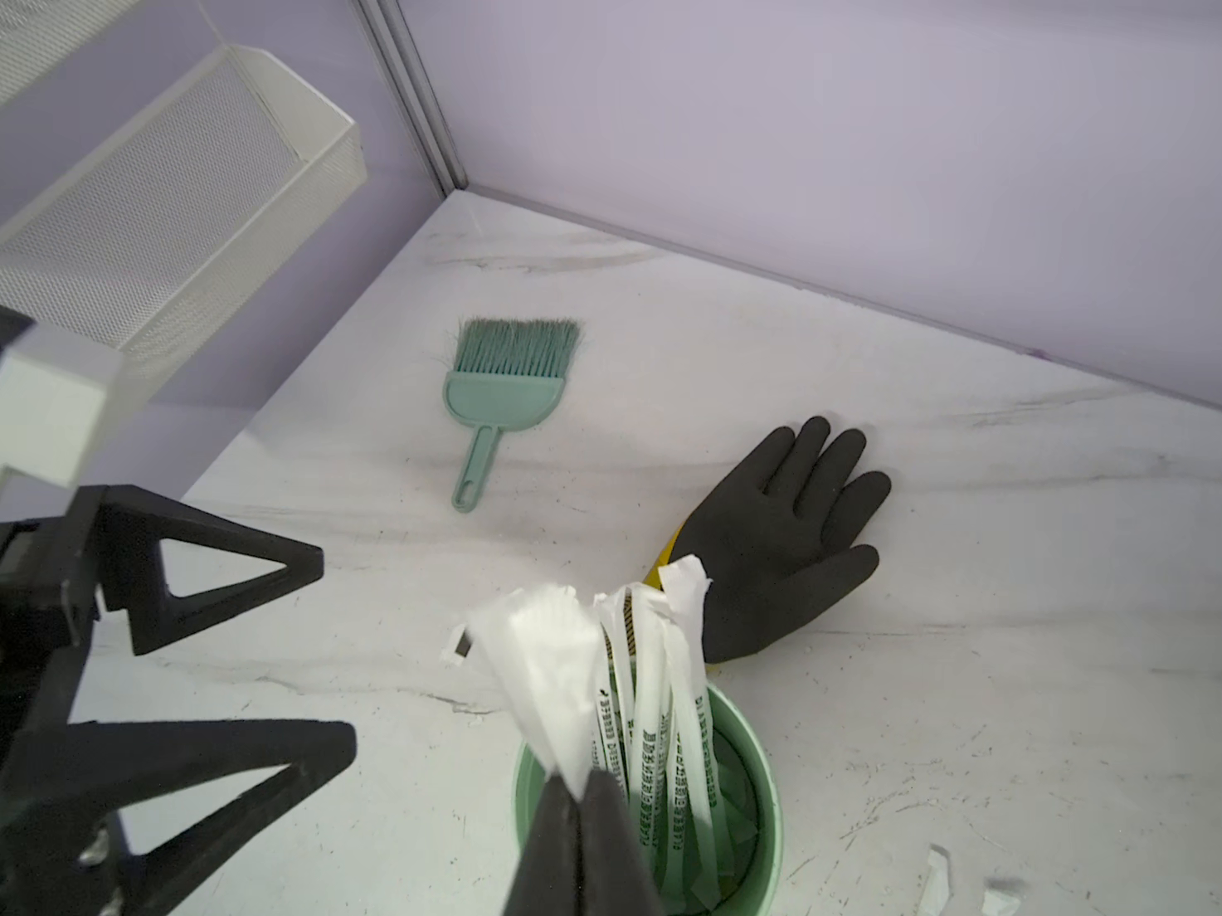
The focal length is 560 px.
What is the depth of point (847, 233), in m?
0.467
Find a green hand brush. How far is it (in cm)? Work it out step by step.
Location: (503, 385)
Edges: (466, 511), (523, 321)
Size in the image = sqrt((523 - 466)**2 + (511 - 321)**2) = 198 px
Real size ~ 18.8 cm
Depth = focal length * real size / size in the image = 560 * 18.8 / 198 = 53.2 cm
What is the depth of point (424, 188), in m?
0.694
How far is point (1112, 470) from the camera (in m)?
0.376
